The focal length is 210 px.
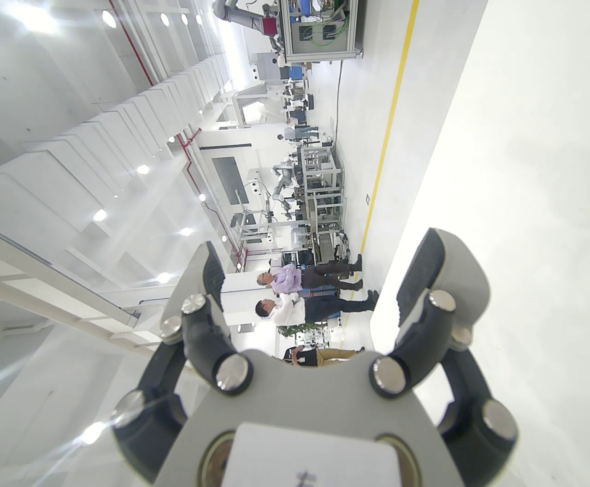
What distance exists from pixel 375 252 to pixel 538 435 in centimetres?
260.6

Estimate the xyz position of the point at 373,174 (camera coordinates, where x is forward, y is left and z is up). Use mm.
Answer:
(2552, -750, 668)

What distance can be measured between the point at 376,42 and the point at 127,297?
198.82 inches

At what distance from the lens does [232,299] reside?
5.87 m

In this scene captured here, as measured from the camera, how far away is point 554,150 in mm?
180

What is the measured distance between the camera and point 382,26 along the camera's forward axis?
1980mm

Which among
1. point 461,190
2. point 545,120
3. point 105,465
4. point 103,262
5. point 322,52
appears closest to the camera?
point 545,120

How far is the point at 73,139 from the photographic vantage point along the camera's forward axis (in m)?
2.28

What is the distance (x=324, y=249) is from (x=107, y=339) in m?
4.29

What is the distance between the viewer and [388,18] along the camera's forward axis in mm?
1850

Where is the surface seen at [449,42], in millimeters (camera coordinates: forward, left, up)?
(1189, -792, 1075)

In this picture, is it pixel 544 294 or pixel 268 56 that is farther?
pixel 268 56

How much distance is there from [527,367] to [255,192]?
21.023 feet

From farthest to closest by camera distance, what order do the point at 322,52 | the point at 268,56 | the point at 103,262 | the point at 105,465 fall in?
the point at 268,56 → the point at 105,465 → the point at 103,262 → the point at 322,52

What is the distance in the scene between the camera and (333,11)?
91.45 inches

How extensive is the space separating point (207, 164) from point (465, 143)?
6851 millimetres

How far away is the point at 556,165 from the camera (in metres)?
0.18

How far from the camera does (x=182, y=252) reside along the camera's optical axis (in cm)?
473.2

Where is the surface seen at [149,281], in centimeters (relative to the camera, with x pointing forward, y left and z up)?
(396.4, 317.0, -103.1)

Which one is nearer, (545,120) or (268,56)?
(545,120)

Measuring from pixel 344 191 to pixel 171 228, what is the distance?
379.5 cm

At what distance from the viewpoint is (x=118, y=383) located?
373.6cm

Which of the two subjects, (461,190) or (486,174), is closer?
(486,174)
